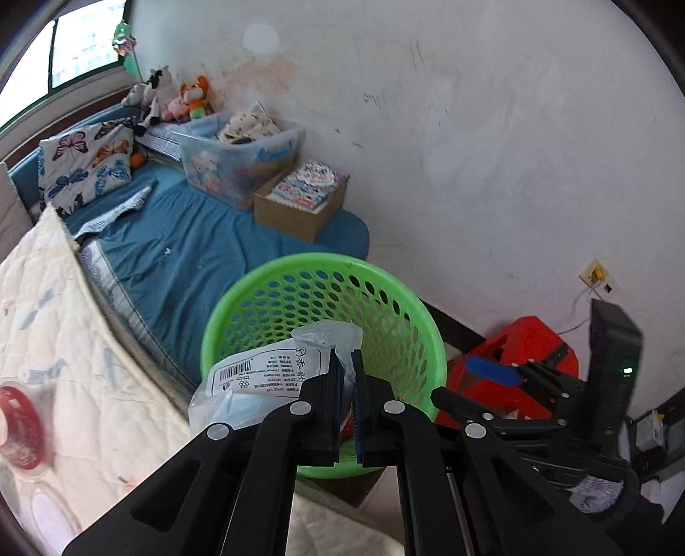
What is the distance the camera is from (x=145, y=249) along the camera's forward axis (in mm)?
640

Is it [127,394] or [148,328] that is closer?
[127,394]

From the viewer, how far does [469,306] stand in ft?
3.015

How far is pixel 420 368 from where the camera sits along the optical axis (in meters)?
0.310

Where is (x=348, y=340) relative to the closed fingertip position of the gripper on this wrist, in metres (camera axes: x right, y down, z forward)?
(0.004, -0.007, 0.015)

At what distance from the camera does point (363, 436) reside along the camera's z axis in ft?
0.238

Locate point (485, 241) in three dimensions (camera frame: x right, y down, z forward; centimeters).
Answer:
(45.8, -16.0, 74.1)

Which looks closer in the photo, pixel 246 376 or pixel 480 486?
pixel 480 486

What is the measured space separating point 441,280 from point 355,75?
764mm

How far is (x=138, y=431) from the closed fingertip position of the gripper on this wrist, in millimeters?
185

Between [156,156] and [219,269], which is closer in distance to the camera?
[219,269]

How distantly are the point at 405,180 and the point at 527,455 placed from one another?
802mm

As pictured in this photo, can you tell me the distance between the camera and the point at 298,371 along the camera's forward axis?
126 mm

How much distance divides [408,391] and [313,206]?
60.6 cm

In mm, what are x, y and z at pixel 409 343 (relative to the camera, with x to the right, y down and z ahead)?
(92, 70, 345)

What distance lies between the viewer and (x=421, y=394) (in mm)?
281

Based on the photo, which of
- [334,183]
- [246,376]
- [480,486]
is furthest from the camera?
[334,183]

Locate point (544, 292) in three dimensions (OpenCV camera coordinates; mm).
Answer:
(702, 4, 714)

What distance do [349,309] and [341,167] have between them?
63.2 centimetres

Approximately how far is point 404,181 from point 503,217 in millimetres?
329

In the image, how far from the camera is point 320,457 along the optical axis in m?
0.068

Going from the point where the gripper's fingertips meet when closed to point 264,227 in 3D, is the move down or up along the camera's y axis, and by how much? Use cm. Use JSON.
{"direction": "up", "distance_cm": 23.2}

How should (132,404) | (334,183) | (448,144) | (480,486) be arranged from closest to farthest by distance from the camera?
(480,486), (132,404), (448,144), (334,183)

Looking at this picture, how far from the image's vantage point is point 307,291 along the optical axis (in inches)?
15.15

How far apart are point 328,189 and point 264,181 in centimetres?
21.0

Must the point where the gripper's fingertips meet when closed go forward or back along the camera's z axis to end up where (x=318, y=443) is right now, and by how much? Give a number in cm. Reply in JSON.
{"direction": "back", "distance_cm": 6.2}

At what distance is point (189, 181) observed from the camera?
0.858 meters
